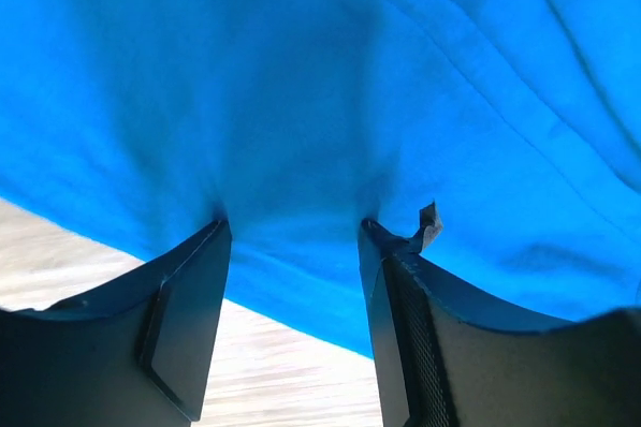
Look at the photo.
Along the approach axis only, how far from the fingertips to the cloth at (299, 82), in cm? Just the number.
1.5
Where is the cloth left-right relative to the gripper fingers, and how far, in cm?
right by 0.3
